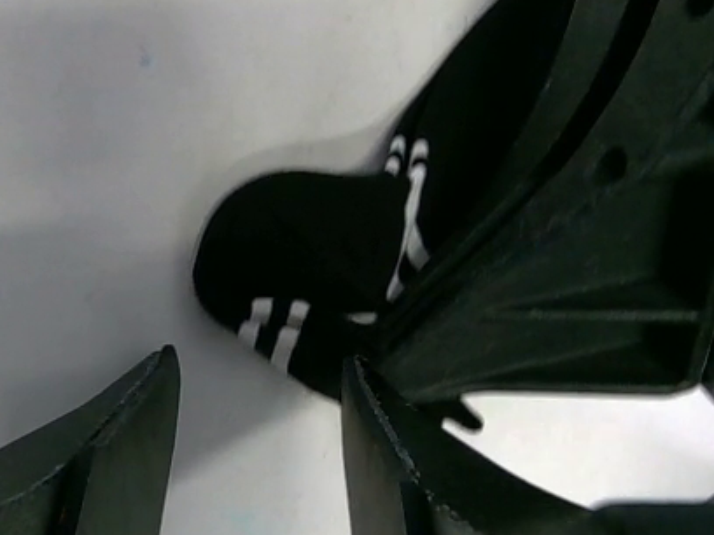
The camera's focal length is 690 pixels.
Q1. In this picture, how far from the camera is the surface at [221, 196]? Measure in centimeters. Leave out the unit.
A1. 14.9

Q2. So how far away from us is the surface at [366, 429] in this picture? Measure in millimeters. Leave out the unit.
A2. 104

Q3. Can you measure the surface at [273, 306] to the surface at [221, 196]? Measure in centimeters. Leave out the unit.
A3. 2.8

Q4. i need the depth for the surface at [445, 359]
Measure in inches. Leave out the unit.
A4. 6.7

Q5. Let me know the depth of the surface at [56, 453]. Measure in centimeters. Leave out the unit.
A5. 8.4

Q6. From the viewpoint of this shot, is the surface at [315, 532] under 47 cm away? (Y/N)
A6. Y

